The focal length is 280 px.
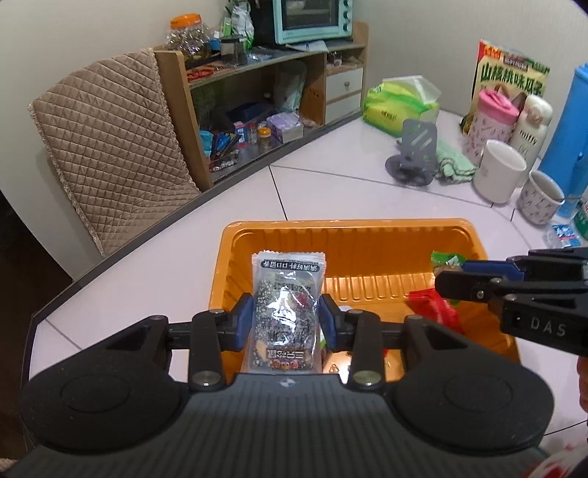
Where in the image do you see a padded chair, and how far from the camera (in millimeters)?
(110, 146), 706 millimeters

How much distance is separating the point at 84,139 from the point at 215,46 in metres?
0.56

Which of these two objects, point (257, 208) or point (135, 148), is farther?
point (135, 148)

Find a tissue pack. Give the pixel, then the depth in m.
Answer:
(400, 104), 0.457 m

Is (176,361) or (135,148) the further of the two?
(135,148)

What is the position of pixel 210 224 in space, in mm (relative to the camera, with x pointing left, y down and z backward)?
(106, -11, -366)

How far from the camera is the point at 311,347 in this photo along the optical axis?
0.453ft

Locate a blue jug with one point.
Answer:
(573, 146)

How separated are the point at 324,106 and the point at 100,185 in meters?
0.92

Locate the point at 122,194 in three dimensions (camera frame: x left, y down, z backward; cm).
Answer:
(56.6, -13.1, -81.5)

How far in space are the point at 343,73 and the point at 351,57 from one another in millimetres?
140

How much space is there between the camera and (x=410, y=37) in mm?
855

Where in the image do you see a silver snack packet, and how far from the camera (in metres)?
(284, 294), 0.150 metres

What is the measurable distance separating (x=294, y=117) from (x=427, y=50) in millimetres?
664

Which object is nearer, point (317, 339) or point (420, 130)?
point (317, 339)

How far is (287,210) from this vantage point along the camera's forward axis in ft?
1.24

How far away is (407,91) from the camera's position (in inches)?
17.79

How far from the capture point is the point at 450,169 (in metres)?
0.39

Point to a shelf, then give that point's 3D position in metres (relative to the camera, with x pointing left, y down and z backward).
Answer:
(276, 92), at (0.050, -0.645, -1.144)

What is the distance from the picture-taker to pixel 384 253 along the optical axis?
282 mm

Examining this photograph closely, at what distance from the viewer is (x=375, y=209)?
375 mm

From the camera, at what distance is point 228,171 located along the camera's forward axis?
951 millimetres

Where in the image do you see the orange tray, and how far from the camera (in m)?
[341, 229], 0.265 m
